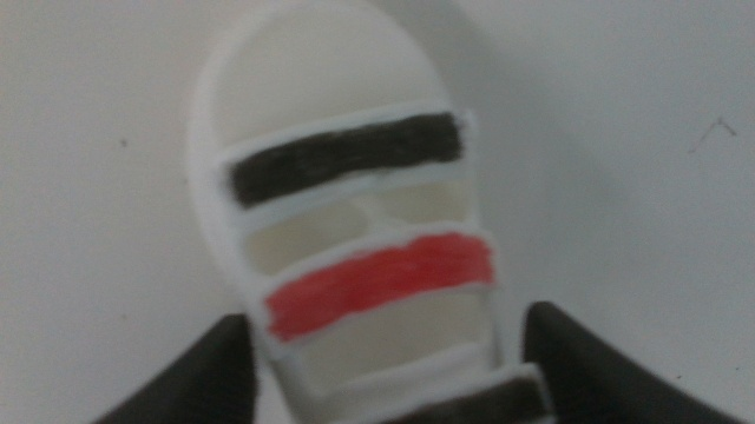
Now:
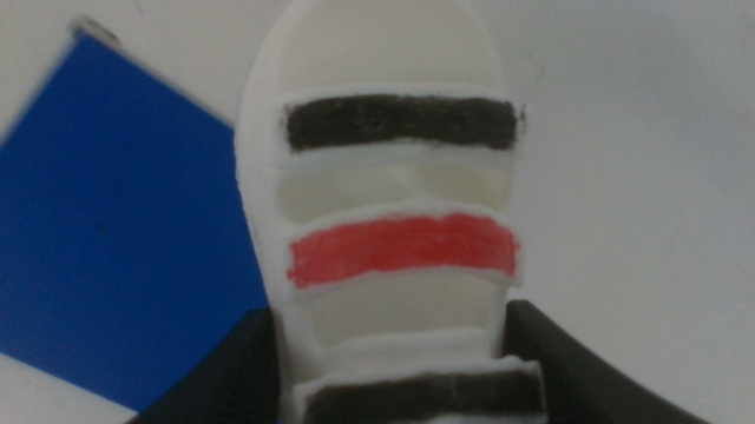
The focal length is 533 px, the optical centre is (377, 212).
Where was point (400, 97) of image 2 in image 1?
moved
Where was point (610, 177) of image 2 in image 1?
out of view
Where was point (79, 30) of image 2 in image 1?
out of view
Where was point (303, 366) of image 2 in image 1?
moved
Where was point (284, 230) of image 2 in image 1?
moved
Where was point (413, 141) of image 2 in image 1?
moved
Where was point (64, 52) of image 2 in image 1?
out of view
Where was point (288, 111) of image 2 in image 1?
moved
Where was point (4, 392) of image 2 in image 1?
out of view
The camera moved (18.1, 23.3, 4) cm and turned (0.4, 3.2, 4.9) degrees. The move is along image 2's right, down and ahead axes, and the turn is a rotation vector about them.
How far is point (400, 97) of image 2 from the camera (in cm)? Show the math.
Same point in image 1: it moved, so can't triangulate
Depth ~ 9.4 cm
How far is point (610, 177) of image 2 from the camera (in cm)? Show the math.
Same point in image 1: out of view, so can't triangulate
Depth ~ 24.6 cm
